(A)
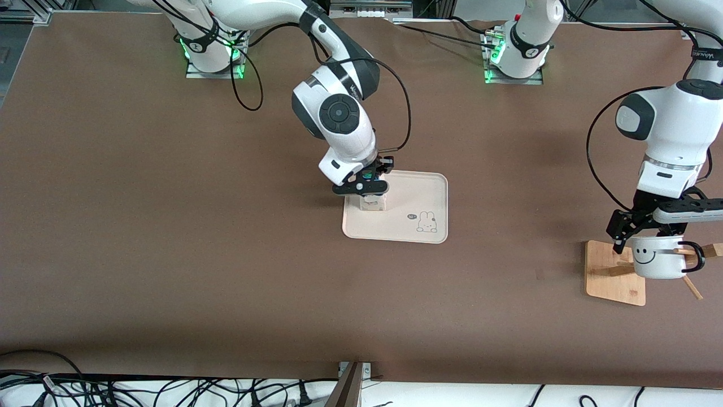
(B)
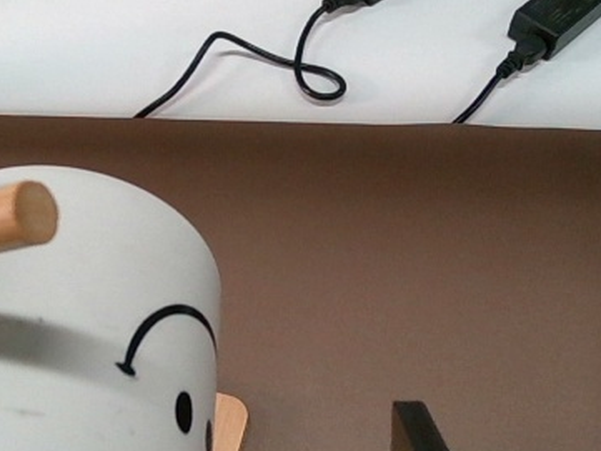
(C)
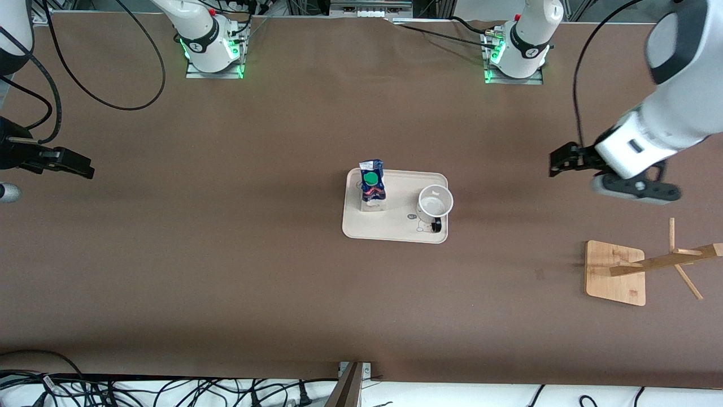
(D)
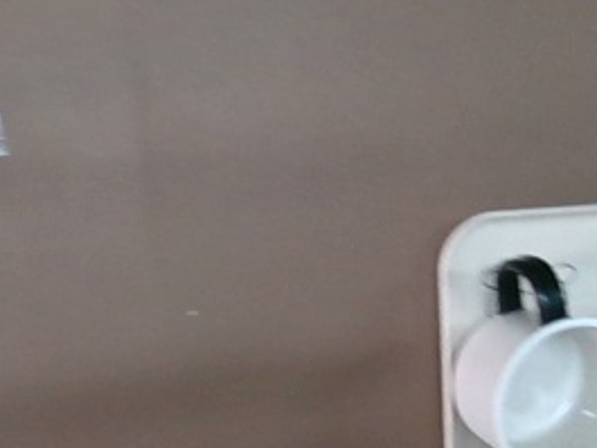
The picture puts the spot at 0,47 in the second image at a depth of 57.9 cm.
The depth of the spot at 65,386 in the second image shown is 12.1 cm.
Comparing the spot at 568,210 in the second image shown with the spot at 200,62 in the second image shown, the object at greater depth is the spot at 200,62 in the second image shown.
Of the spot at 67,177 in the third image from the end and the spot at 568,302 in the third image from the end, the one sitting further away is the spot at 568,302 in the third image from the end.
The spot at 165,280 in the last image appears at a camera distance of 51.9 cm.
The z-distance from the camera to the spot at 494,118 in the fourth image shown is 55.6 cm.
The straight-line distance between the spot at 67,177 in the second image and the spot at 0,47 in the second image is 50.3 cm.
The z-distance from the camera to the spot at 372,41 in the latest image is 54.2 cm.
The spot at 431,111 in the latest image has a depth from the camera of 54.9 cm.
